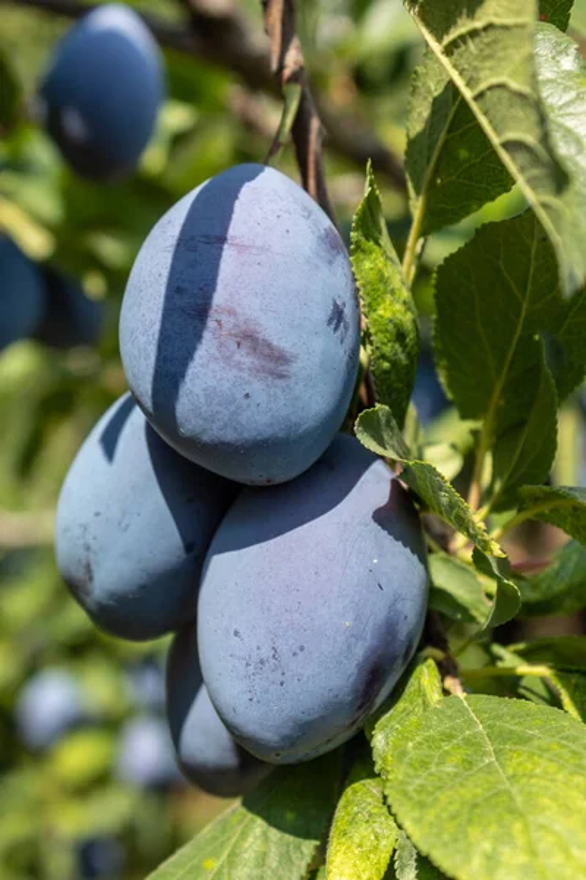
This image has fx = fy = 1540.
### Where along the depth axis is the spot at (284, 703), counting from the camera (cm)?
22.0cm

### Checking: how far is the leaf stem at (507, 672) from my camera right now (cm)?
24.2cm

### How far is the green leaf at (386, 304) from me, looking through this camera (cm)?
22.3cm

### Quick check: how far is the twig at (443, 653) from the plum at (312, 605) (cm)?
2.8cm

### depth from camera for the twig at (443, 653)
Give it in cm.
23.7cm

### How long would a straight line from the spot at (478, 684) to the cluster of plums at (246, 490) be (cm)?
5.1cm

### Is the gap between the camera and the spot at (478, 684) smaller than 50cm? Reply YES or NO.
YES

